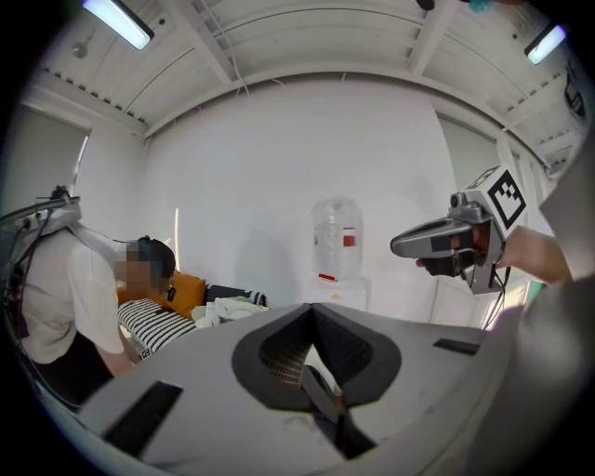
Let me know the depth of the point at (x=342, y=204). The camera is 72.0 cm from the point at (x=342, y=204).
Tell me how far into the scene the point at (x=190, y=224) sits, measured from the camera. That's 116.1 cm.
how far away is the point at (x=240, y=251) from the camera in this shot Estimated at 107.4 cm.
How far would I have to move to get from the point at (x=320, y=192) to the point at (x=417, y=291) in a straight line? Roughly 107.4 cm.
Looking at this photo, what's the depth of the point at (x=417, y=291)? It's roughly 86.8 cm from the lens.
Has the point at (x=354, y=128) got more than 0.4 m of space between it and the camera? Yes.
